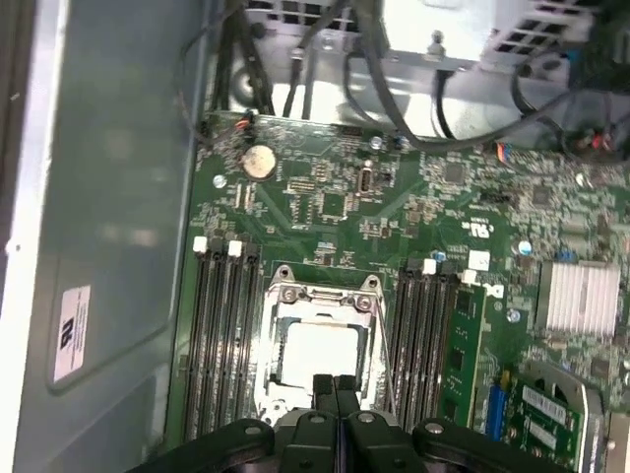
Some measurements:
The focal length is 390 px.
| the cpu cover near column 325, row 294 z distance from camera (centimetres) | 23.8 |
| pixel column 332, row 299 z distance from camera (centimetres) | 23.9 |
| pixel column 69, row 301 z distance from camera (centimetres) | 12.8 |
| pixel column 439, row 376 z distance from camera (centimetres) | 24.1 |
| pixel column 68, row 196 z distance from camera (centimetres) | 11.7 |
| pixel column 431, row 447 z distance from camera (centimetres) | 10.3 |
